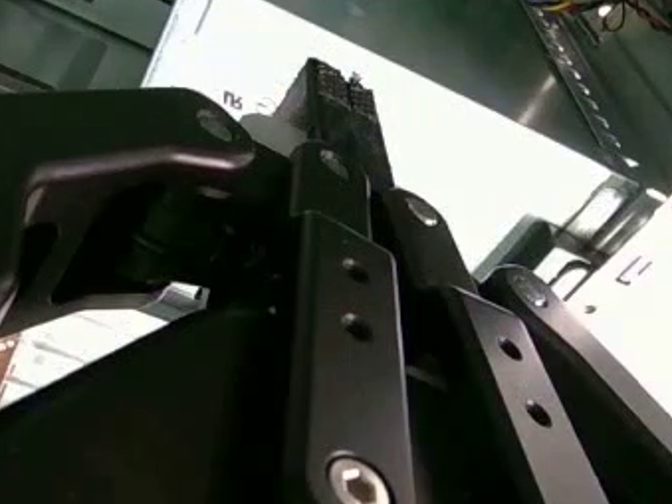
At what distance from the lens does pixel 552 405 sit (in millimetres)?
98

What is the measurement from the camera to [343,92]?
0.529 ft

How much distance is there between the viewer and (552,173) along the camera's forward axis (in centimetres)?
22.8

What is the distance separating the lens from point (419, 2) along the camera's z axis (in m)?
0.26

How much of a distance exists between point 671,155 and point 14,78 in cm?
19.2

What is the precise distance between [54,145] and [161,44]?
11.6 cm

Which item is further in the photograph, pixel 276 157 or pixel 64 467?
pixel 276 157

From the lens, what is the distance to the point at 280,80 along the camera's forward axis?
208mm

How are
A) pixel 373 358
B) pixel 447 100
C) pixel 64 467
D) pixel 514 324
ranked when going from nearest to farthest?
pixel 64 467
pixel 373 358
pixel 514 324
pixel 447 100

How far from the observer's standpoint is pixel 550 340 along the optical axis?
12.1 centimetres

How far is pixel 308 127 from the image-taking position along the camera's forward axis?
14.7 centimetres

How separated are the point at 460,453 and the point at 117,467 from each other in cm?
4.3

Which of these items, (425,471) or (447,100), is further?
(447,100)

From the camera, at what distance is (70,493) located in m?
0.06

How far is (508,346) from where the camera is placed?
10.7 cm

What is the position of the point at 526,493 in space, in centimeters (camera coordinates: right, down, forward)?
(1.9, 2.5, 8.3)

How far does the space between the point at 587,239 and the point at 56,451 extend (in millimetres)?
201

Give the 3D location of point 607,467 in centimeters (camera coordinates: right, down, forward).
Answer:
(3.8, 3.0, 11.2)

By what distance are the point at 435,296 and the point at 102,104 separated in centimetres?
5.4

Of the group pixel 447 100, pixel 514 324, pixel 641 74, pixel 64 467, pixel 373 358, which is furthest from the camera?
pixel 641 74

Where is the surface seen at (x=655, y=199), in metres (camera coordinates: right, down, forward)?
(0.087, -0.014, 0.222)

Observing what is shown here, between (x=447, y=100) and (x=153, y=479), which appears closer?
(x=153, y=479)

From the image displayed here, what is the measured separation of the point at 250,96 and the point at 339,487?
0.16 metres
